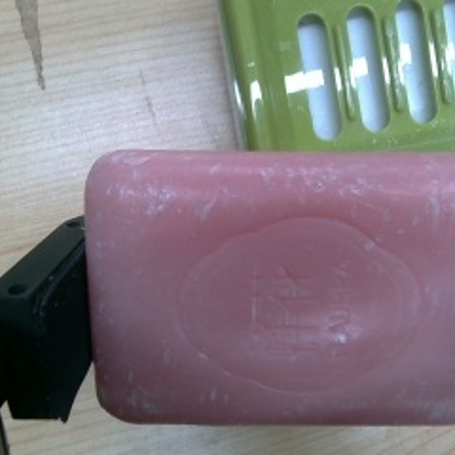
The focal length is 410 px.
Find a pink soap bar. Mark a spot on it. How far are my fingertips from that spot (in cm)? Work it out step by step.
Where the fingertips would meet: pixel (279, 235), depth ≈ 11.2 cm
Pink soap bar: pixel (300, 270), depth ≈ 7.1 cm
Ahead = object depth − fingertip depth = 7.1 − 11.2 = -4.1 cm
Right of the fingertips ≈ 0.0 cm
Down from the fingertips ≈ 0.5 cm
Distance = √(ahead² + right² + down²) = √((-4.1)² + 0.0² + 0.5²) = 4.1 cm
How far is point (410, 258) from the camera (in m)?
0.07
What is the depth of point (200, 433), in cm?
15.7
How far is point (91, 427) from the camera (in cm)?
15.3
